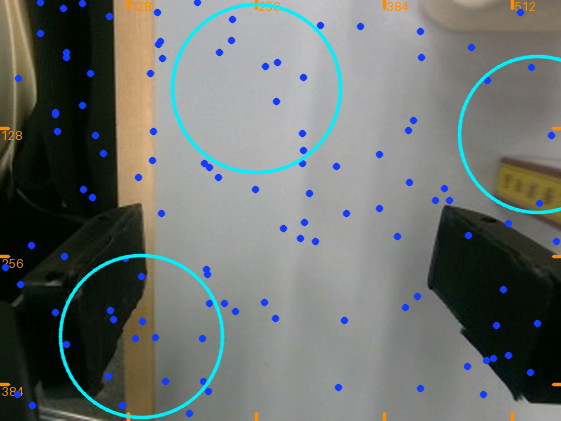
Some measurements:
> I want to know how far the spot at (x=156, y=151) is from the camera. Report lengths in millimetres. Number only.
226
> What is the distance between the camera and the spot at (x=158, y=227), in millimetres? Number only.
238
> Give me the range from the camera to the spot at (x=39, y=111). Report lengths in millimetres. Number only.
259
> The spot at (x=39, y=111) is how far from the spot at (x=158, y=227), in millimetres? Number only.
127
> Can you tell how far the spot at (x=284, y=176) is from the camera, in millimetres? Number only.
223
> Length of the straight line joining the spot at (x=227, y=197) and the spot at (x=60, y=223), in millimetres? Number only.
235
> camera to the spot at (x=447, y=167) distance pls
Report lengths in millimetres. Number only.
214
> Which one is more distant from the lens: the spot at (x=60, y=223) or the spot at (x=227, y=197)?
spot at (x=60, y=223)
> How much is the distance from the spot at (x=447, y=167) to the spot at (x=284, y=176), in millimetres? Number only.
89
